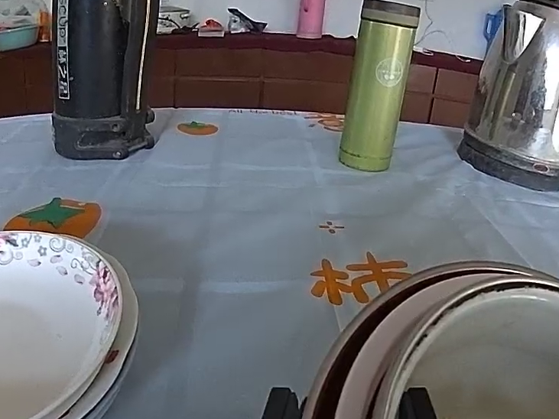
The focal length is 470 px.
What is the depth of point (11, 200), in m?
0.353
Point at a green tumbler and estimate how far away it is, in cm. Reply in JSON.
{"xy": [378, 83], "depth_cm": 45.3}
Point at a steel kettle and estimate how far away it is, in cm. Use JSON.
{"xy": [539, 91], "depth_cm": 50.3}
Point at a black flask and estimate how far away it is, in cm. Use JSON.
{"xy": [107, 14], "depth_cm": 37.3}
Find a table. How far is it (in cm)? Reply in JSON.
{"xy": [225, 228], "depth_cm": 35.4}
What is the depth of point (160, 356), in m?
0.233
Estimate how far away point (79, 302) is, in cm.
22.0
